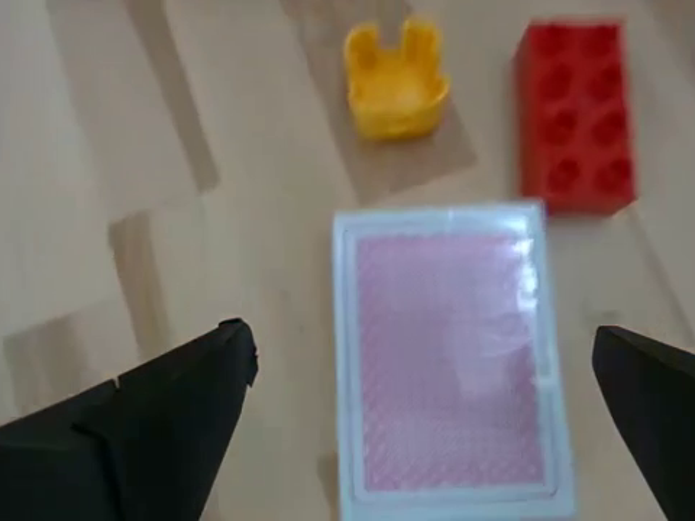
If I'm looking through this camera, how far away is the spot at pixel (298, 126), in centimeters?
17.8 cm.

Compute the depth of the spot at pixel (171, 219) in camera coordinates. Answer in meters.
0.174 m.

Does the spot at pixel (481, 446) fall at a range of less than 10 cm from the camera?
No.

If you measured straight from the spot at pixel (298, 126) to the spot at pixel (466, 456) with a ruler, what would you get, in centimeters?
12.6 cm.

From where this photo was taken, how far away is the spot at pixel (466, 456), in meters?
0.134 m.

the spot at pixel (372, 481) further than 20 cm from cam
No.

